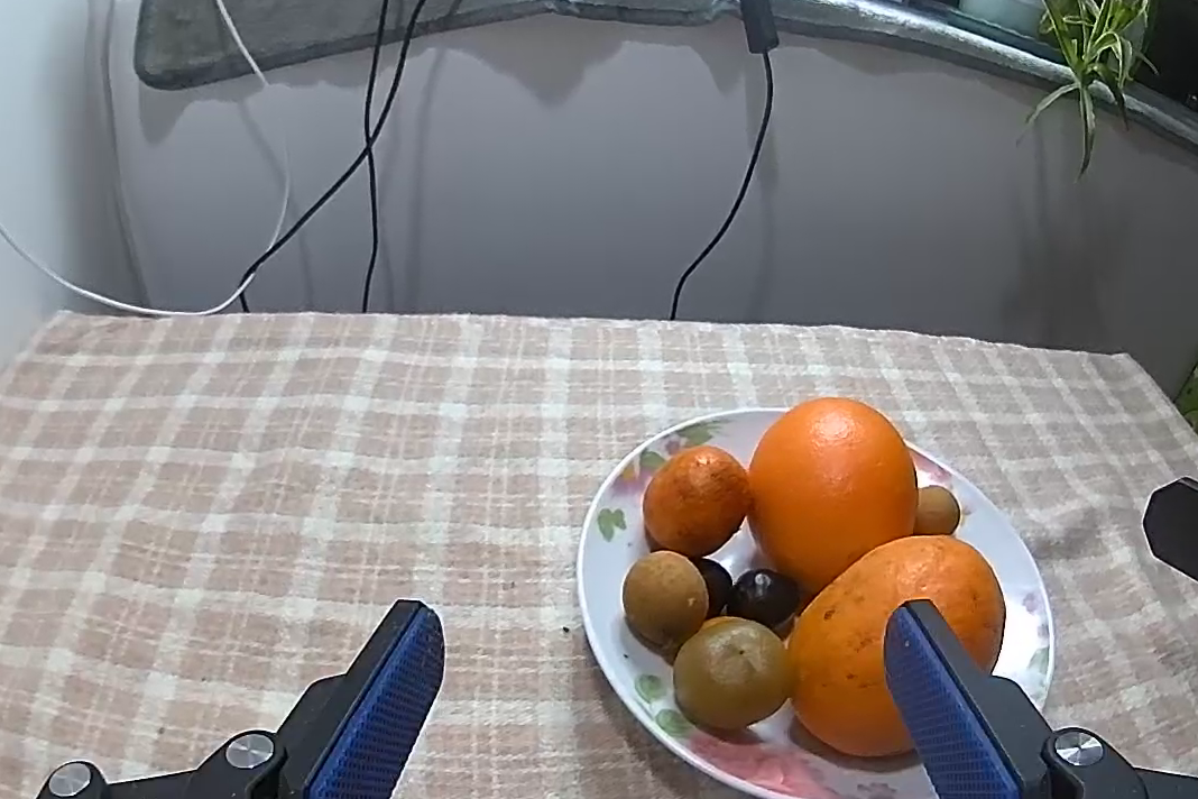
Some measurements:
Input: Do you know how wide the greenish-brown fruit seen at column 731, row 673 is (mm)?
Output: 34 mm wide.
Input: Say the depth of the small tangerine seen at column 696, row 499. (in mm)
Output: Close to 227 mm.
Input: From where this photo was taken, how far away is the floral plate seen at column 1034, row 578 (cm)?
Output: It's about 24.0 cm away.
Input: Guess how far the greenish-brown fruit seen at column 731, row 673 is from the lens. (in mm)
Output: 179 mm or so.
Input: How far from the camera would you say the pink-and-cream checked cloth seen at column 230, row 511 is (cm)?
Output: Close to 24.8 cm.
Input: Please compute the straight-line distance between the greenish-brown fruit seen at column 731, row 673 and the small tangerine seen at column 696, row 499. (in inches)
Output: roughly 2.5 in
